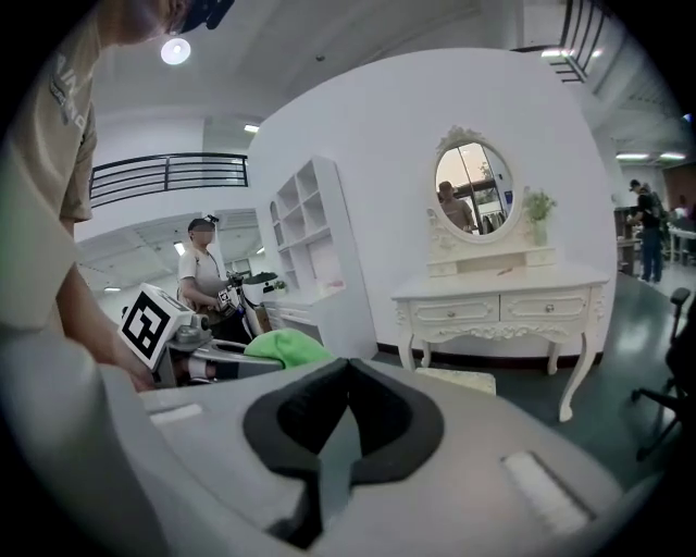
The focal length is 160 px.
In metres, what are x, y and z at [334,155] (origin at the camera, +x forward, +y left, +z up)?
(1.408, 0.131, 1.211)

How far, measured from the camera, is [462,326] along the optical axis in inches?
26.10

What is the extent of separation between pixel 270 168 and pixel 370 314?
2612mm

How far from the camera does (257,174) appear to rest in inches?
98.25

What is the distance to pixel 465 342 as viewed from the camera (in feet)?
3.502

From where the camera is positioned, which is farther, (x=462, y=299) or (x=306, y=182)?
(x=306, y=182)

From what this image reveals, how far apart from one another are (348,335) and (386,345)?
482mm

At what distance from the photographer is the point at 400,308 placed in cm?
85.7

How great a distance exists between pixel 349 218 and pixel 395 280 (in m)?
0.714

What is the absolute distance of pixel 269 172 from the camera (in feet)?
7.291

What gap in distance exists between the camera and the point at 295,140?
169.4 cm

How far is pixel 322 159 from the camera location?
4.402 feet

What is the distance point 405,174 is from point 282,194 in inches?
55.06

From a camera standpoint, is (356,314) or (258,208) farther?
(258,208)

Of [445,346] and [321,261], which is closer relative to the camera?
[445,346]

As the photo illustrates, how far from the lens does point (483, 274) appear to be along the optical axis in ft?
2.422

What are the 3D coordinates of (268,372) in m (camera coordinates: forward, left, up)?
(0.165, 0.092, -0.111)
